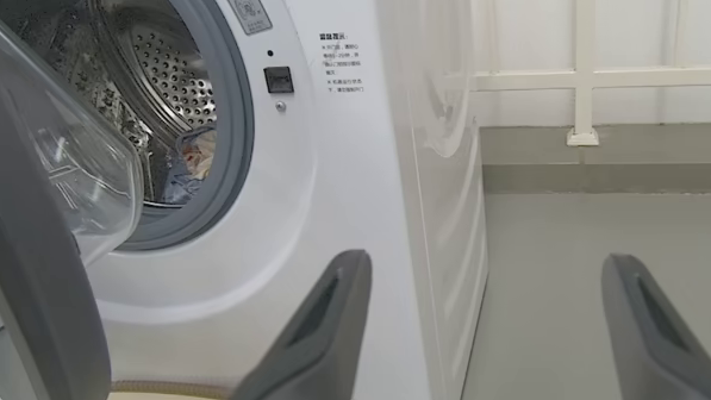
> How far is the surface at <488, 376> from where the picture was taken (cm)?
74.3 centimeters
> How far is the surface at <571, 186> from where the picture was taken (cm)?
111.0 centimeters
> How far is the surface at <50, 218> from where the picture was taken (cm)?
32.1 centimeters
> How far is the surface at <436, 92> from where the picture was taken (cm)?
56.1 centimeters
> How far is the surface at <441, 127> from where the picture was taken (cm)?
58.1 centimeters
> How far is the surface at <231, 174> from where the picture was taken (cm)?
53.0 centimeters
